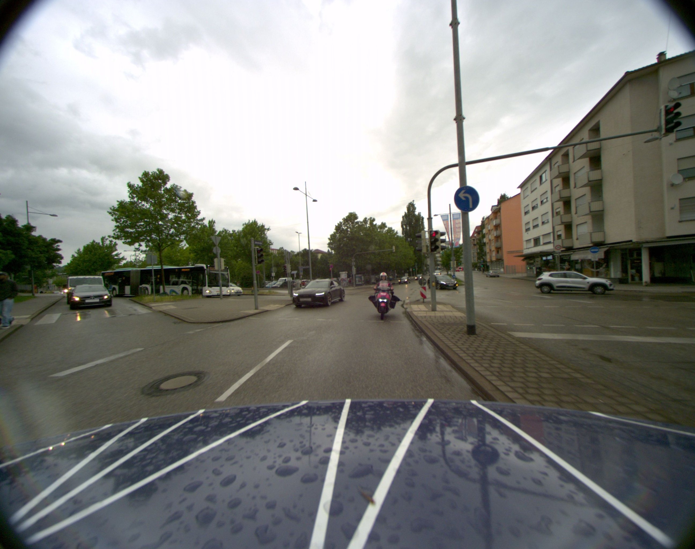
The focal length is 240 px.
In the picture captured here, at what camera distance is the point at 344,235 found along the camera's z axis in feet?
137

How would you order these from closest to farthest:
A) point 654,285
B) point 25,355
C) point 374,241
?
point 25,355
point 654,285
point 374,241

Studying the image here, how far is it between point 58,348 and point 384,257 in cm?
4774

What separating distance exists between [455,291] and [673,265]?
17813mm

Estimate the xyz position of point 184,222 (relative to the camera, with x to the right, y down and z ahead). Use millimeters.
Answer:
(-12391, -4140, 18393)

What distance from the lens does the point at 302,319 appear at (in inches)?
379

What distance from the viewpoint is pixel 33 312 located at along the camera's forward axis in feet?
45.2

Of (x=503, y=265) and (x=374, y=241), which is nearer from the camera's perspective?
(x=374, y=241)

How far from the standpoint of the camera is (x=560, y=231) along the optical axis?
31384mm

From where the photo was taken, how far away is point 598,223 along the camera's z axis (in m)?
24.2

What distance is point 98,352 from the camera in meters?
5.94

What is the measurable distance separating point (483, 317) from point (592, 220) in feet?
85.4

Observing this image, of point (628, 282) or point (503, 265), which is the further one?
point (503, 265)

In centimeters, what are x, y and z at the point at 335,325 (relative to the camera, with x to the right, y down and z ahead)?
(-47, 165, 829)

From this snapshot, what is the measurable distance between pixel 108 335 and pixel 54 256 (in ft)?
113

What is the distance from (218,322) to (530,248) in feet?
161

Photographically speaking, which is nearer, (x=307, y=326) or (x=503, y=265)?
(x=307, y=326)

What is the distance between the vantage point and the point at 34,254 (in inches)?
975

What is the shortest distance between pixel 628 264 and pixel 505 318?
22874mm

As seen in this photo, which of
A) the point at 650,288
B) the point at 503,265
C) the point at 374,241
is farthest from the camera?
the point at 503,265

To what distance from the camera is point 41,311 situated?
1394cm

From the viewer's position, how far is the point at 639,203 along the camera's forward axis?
18.9m

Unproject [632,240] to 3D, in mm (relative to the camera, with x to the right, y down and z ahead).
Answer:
(22785, -2944, 19613)
